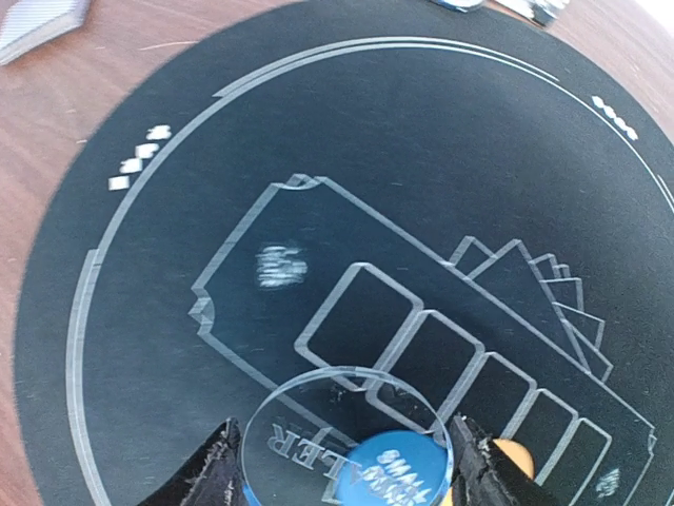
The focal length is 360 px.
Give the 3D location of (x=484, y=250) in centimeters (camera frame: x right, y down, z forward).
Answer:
(6.6, 0.0, 15.6)

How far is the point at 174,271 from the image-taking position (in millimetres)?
146

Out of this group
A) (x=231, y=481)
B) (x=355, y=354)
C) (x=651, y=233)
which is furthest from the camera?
(x=651, y=233)

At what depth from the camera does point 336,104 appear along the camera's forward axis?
166 mm

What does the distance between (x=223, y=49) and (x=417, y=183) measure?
130 millimetres

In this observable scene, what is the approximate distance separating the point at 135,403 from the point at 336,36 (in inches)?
8.40

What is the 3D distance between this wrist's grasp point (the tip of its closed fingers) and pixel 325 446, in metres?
0.052

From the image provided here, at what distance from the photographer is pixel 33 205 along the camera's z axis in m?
0.149

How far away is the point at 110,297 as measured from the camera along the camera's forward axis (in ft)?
0.465

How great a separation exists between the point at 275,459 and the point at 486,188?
0.515 ft

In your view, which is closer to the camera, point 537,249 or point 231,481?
point 231,481

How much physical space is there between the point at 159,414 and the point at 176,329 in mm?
41

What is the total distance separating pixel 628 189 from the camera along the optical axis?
0.169 metres

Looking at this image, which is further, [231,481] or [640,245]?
[640,245]

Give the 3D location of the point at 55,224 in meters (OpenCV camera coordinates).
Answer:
(-0.152, -0.014, 0.146)

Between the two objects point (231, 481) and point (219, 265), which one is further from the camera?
point (219, 265)

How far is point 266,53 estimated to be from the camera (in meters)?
0.170

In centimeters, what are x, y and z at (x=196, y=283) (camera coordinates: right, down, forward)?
(-6.3, 1.4, 14.6)

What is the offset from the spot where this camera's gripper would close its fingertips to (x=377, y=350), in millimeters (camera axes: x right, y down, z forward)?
(13, -13, 53)

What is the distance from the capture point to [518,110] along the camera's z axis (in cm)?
17.3

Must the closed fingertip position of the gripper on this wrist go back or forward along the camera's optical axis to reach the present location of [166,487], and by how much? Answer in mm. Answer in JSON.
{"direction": "back", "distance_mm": 35}

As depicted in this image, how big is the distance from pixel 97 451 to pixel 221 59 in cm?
21.3

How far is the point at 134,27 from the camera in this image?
0.574ft

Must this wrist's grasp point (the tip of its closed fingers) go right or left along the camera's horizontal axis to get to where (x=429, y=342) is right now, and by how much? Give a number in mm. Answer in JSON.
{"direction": "right", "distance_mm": 35}

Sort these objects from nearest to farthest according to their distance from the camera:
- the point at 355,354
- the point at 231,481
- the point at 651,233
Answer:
the point at 231,481 → the point at 355,354 → the point at 651,233

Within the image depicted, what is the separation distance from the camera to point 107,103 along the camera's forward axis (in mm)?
163

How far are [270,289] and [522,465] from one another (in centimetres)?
14.5
